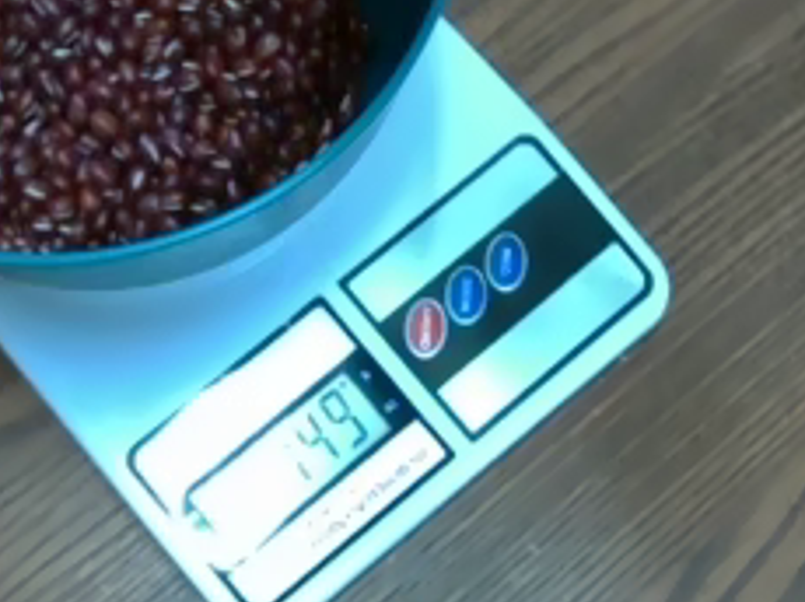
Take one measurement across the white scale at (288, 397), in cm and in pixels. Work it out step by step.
True size ≈ 15.2 cm
Edge pixels: (95, 464), (529, 110)
Size in pixels = √((529 − 95)² + (464 − 110)²) = 560 px
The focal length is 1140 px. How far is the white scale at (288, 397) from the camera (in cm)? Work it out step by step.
Depth = focal length × true size ÷ size in pixels = 1140 × 15.2 ÷ 560 = 30.9 cm
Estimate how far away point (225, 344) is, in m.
0.300
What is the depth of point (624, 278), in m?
0.308
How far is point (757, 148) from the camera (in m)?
0.331
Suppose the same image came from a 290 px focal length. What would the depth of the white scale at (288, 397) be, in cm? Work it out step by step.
Depth = focal length × true size ÷ size in pixels = 290 × 15.2 ÷ 560 = 7.9 cm
